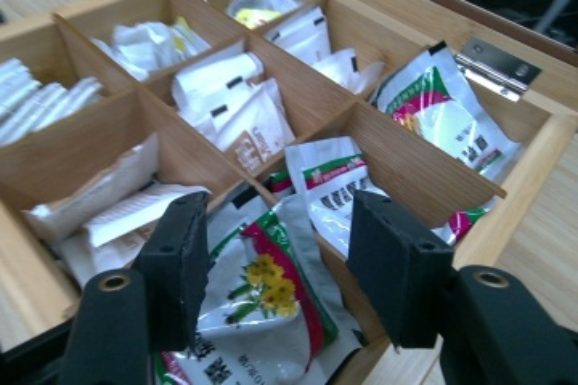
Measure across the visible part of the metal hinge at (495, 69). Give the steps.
True size ≈ 1.9 cm
Edges: (487, 86), (504, 51)
Apparent size = sqrt((504 - 487)^2 + (86 - 51)^2) = 39 px
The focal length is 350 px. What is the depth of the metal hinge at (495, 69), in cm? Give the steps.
Distance from the camera = focal length * true size / apparent size = 350 * 1.9 / 39 = 17.1 cm
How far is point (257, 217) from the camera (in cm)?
12.2
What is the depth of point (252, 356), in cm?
11.3
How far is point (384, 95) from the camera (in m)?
0.162
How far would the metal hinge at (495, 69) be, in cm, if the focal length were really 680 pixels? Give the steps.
Distance from the camera = focal length * true size / apparent size = 680 * 1.9 / 39 = 33.1 cm
